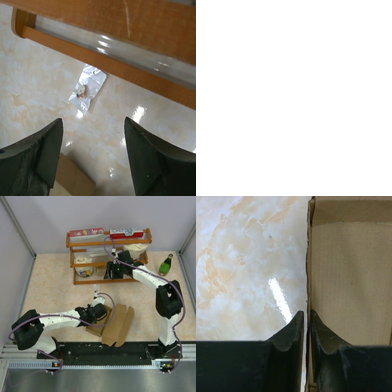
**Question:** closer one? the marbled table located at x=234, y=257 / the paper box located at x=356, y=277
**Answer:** paper box

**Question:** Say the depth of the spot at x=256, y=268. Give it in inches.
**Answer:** 7.3

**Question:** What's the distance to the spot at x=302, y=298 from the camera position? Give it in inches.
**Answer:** 7.0

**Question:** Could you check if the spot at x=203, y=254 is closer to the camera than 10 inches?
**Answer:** yes

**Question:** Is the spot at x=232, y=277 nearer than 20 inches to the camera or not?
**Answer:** yes

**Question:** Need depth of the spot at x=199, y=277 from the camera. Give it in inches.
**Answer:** 8.2

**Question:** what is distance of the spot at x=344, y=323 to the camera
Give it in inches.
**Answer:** 6.6

